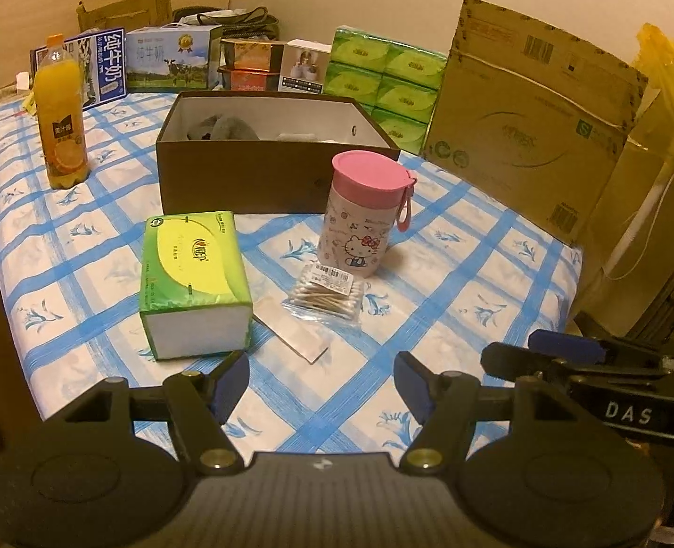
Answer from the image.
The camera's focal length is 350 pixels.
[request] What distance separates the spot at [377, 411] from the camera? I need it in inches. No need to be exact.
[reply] The image puts the spot at [377, 411] at a depth of 13 inches.
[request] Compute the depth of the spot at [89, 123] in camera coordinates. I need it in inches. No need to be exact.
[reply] The spot at [89, 123] sits 26 inches from the camera.
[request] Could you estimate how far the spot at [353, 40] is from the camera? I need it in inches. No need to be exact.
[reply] Relative to the camera, the spot at [353, 40] sits at a depth of 26 inches.
